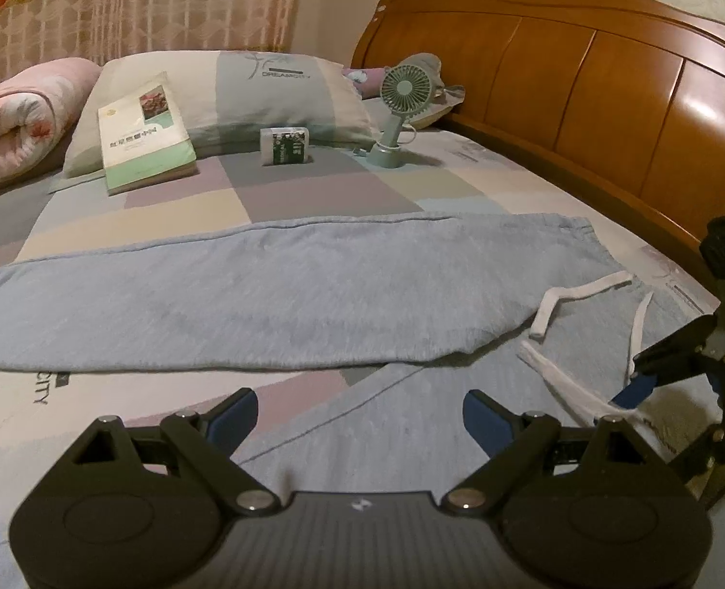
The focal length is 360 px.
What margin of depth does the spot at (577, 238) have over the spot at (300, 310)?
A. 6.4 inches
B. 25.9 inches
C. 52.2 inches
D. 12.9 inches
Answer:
A.
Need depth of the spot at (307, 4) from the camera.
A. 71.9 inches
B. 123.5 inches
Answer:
A.
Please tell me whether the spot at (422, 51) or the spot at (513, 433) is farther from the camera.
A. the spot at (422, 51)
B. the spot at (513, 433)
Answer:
A.
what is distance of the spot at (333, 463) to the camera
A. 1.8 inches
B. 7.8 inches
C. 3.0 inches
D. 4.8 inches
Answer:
B.
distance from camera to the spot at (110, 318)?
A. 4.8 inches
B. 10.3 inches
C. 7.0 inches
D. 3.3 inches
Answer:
B.
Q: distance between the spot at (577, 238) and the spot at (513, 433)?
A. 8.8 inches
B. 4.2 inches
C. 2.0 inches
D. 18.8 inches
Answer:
D.
